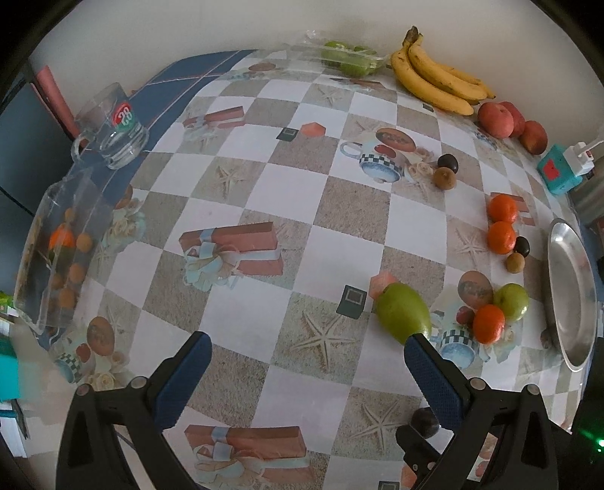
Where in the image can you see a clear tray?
(49,264)

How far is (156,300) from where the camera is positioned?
0.599ft

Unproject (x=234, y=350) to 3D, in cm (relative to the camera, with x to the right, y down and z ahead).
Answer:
(-5.7, 6.9, 17.2)

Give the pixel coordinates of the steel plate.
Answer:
[570,294]

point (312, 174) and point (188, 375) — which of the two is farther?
point (312, 174)

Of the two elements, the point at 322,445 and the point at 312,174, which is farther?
the point at 312,174

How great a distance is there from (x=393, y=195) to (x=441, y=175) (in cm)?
6.5

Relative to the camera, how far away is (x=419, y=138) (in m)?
0.249

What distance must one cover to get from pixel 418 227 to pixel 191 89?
441mm

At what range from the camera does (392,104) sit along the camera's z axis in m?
0.270

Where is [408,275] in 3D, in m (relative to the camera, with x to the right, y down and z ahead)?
(0.092, 0.009, 0.193)

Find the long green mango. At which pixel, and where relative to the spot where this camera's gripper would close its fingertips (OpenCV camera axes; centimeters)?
(404, 314), offset (7.0, 0.0, 2.1)

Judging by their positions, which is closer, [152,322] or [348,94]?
[152,322]

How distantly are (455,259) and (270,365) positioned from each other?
19.9 cm

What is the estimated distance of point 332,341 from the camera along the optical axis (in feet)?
0.578

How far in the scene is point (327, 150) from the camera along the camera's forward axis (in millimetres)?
237

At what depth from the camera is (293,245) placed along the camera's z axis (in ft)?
0.658

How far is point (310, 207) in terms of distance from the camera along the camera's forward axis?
0.697 ft

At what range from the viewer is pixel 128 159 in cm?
23.8

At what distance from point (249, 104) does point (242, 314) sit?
0.282 meters

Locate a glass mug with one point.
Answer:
[113, 132]
